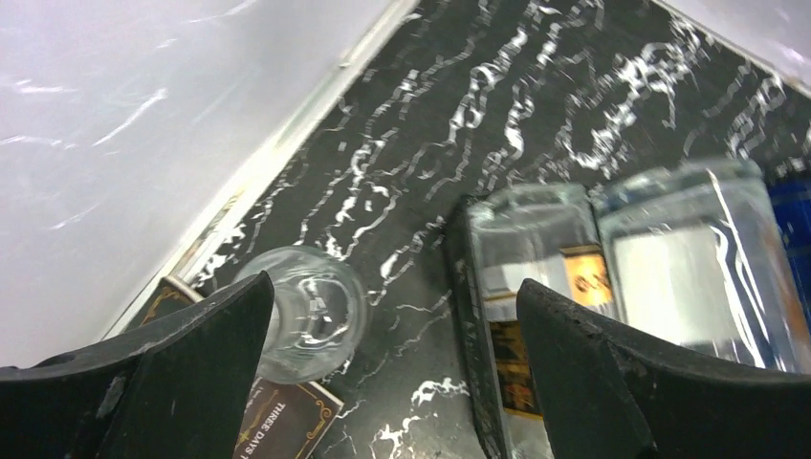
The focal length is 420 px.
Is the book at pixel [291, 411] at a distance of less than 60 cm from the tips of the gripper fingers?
Yes.
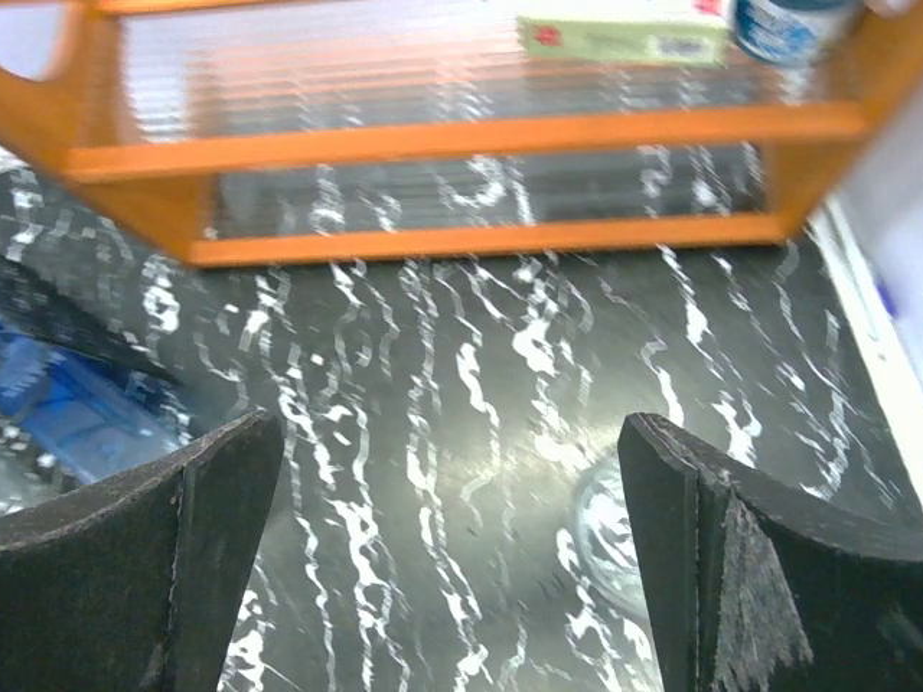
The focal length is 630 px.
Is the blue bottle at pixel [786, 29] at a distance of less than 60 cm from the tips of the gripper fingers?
Yes.
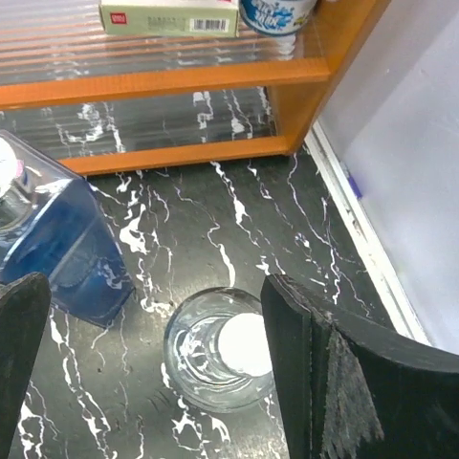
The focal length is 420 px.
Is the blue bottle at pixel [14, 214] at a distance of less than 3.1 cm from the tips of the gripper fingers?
No.
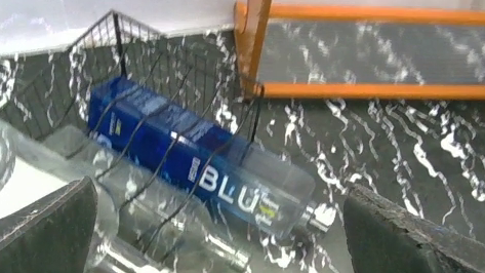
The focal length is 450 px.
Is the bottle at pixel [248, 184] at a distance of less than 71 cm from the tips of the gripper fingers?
Yes.
